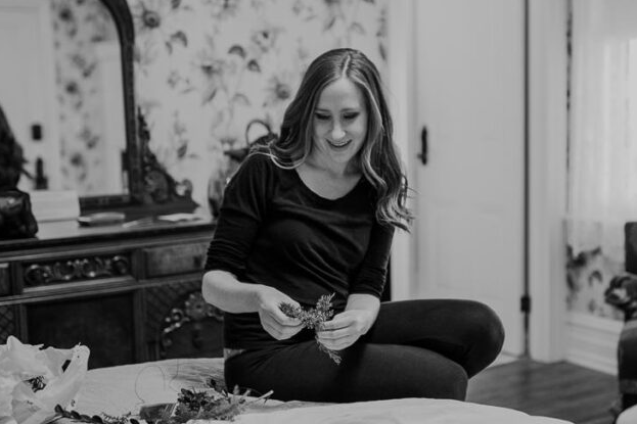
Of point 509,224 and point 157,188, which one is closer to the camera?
point 157,188

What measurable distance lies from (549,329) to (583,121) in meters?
0.97

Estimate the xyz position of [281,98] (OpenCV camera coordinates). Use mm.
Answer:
(-153, -471, 4286)

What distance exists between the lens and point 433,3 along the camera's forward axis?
5119 mm

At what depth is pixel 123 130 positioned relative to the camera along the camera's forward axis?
3.91m

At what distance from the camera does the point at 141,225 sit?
3.61 meters

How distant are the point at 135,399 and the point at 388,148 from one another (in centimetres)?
84

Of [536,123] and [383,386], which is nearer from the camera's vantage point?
[383,386]

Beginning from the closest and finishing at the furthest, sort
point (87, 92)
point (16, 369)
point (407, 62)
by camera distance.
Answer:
1. point (16, 369)
2. point (87, 92)
3. point (407, 62)

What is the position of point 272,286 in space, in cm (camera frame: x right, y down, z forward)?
(-11, 17, 237)

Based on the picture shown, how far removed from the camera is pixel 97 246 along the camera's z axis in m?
3.46

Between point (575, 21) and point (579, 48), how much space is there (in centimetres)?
12

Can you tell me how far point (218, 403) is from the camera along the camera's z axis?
6.49 ft

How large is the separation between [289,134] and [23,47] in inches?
63.8

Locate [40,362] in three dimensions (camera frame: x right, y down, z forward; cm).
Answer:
(-56, 30, 206)

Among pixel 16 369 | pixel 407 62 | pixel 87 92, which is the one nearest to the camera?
pixel 16 369

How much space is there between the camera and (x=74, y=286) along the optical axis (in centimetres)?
342

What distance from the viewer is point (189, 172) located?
4091mm

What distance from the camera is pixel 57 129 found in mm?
3761

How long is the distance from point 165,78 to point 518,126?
65.5 inches

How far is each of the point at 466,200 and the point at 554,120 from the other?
633 millimetres

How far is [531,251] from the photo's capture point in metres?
4.74

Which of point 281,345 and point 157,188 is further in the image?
point 157,188
